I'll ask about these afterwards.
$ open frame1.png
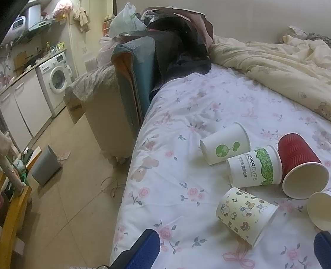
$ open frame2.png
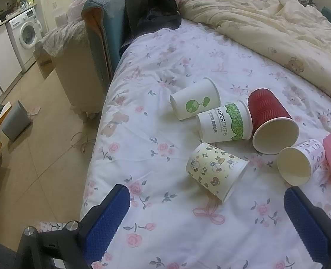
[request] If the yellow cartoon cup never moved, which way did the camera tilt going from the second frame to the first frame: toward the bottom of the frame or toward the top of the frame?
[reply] toward the top of the frame
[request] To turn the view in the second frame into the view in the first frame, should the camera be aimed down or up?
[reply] up
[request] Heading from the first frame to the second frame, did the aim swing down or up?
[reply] down
